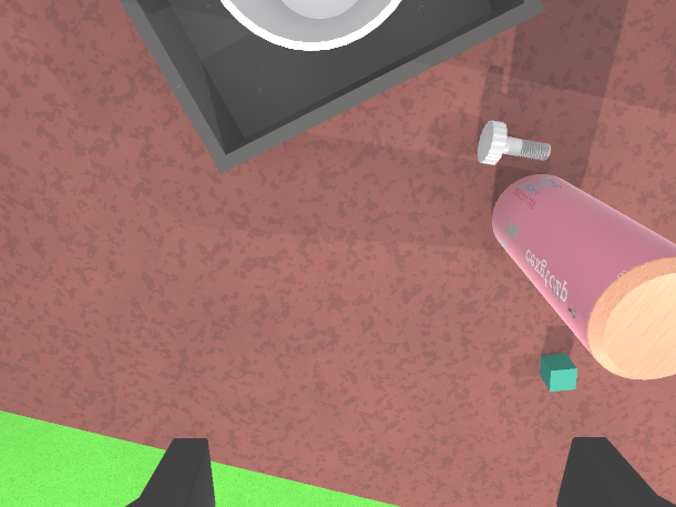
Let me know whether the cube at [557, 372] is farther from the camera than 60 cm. No
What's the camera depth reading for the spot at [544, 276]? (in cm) 21.8 cm
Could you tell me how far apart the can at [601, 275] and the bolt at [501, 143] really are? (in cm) 10.5 cm
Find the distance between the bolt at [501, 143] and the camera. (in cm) 25.8 cm
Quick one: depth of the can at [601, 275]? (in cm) 17.9 cm
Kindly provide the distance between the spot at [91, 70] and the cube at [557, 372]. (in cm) 34.8 cm
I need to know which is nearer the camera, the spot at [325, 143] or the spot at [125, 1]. The spot at [125, 1]
